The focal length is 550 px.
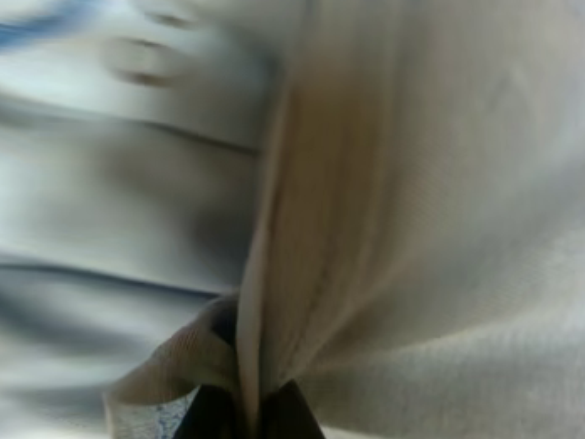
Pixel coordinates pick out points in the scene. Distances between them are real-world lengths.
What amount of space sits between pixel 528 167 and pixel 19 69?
4.79 inches

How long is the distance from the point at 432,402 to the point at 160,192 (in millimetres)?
89

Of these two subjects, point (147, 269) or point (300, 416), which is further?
point (147, 269)

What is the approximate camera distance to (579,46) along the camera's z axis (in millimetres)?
124

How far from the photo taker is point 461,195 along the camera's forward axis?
5.19 inches

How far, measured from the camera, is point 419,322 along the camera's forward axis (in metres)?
0.14

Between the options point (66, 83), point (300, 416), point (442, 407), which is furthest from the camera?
point (442, 407)

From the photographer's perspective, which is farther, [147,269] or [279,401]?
[147,269]

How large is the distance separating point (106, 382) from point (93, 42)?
8.7cm

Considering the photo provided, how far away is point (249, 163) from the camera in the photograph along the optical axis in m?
0.13

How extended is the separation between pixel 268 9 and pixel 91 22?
42mm

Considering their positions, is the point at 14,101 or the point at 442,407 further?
the point at 442,407

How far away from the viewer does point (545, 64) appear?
0.13 metres

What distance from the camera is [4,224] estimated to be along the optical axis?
0.13m

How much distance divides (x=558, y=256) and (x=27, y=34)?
13.7 cm

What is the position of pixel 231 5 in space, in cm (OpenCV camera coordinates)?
(-1.5, -5.0, 12.6)

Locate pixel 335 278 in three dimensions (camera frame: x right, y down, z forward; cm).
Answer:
(1.0, 1.4, 13.2)

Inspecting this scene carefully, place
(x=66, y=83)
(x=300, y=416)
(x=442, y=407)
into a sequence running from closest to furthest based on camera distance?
(x=300, y=416)
(x=66, y=83)
(x=442, y=407)

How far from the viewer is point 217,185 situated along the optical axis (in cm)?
13.1

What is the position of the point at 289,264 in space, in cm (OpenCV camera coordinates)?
(-0.1, 1.1, 12.9)

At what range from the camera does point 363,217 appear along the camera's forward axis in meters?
0.13

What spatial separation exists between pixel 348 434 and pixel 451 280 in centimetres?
5.0

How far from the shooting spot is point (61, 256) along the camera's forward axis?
137 mm
